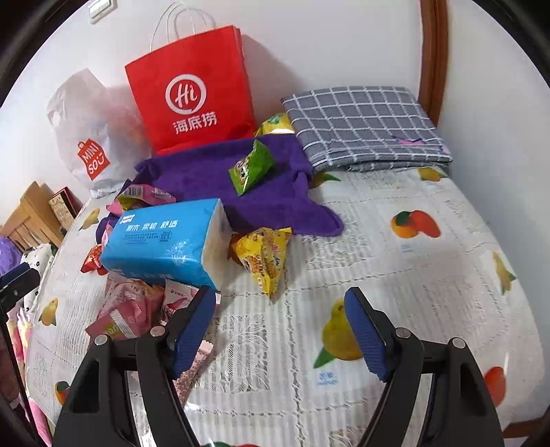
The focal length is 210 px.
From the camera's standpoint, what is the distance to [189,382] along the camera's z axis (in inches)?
5.69

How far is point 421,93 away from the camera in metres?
0.38

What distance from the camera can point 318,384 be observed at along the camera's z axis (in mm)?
143

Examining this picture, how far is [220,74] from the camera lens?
0.29m

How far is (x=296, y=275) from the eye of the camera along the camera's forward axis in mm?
220

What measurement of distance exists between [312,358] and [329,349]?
0.056 ft

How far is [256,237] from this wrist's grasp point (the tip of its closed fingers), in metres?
0.07

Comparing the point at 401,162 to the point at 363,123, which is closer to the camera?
the point at 401,162

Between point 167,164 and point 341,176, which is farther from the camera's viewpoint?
point 167,164

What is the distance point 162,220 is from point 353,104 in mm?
437

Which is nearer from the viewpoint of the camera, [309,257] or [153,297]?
[153,297]

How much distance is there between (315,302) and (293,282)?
32mm

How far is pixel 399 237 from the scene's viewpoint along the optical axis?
23.5 centimetres

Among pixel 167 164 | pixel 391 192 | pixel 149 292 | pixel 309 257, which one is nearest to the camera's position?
pixel 149 292

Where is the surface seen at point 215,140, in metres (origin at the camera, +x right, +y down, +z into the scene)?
(-0.133, -0.192, 0.391)

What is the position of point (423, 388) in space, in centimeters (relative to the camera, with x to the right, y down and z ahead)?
(13.0, 14.0, 11.8)

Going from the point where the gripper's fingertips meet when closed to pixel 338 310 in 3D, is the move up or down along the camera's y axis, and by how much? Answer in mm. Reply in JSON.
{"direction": "down", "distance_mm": 37}

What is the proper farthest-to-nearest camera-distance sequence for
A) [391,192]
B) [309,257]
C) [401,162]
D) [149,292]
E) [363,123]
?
[363,123] → [401,162] → [391,192] → [309,257] → [149,292]

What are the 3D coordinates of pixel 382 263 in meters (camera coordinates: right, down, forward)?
(0.115, 0.033, 0.215)

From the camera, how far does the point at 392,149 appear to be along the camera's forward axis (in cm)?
32.7

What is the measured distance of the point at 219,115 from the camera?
1.156 ft

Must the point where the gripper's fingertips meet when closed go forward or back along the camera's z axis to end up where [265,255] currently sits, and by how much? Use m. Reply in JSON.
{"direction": "forward", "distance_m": 0.059}

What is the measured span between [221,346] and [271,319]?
5.5 cm

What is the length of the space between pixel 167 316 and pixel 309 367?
0.14m

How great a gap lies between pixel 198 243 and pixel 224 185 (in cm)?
17.9

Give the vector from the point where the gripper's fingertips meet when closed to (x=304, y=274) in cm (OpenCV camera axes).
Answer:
(2.5, 0.7, 9.1)

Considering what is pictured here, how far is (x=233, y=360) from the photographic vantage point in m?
0.16
